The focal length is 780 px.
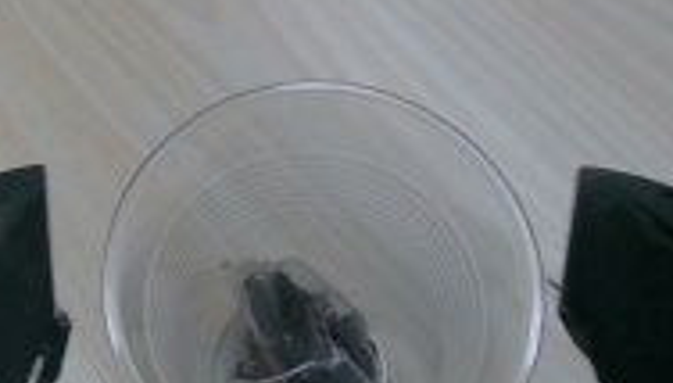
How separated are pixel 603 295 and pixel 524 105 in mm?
163

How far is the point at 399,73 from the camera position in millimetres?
253

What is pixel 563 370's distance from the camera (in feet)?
0.716

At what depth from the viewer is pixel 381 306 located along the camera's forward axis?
221 millimetres

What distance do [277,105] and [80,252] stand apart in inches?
4.19

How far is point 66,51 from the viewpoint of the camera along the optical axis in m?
0.248

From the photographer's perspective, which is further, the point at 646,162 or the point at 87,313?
the point at 646,162

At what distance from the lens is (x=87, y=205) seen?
0.743 feet

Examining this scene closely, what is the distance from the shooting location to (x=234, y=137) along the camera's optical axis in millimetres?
144

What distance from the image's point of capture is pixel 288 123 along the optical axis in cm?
14.5

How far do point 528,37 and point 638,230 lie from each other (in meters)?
0.185

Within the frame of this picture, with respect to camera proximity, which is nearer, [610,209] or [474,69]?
[610,209]

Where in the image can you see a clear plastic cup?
(323, 280)

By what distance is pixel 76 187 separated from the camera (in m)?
0.229

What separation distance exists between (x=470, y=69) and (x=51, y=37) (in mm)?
138

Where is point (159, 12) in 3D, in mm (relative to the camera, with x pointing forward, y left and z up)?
(256, 60, 61)

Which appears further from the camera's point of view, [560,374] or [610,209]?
[560,374]

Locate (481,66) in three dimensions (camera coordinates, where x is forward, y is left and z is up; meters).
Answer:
(0.256, -0.046, 0.040)

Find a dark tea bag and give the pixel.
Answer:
(302, 359)
